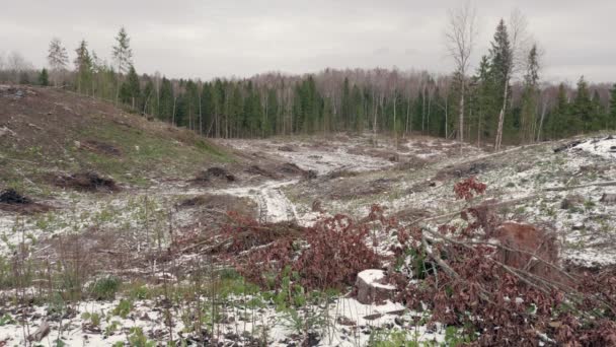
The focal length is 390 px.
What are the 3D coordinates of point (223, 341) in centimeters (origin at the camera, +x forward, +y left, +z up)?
(447, 97, -193)

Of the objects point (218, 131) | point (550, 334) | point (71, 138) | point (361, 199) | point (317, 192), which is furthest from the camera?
point (218, 131)

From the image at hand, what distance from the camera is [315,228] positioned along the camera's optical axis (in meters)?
6.62

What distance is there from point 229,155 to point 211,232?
25.3 m

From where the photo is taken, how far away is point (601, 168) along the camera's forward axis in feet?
42.5

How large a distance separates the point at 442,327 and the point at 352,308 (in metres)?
1.16

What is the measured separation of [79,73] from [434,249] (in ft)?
179

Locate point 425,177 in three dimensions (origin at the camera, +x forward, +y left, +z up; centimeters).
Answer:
(2042, -614, -19)

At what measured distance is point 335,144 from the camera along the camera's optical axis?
59.4 meters

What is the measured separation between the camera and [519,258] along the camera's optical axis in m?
5.30

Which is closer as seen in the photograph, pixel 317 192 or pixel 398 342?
pixel 398 342

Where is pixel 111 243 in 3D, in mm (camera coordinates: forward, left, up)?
(11148, 5615, -1988)

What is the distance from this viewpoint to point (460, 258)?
538 cm

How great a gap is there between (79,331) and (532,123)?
5809 cm

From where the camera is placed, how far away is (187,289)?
597cm

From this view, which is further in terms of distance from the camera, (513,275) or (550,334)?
(513,275)

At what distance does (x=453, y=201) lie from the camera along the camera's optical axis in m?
13.7

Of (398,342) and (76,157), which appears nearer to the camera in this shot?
(398,342)

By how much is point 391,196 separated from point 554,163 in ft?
21.2

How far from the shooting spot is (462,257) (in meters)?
5.48

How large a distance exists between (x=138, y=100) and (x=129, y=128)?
3529 centimetres

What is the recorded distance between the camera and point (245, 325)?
191 inches

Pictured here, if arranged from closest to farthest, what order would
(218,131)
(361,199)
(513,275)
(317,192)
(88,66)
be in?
(513,275)
(361,199)
(317,192)
(88,66)
(218,131)
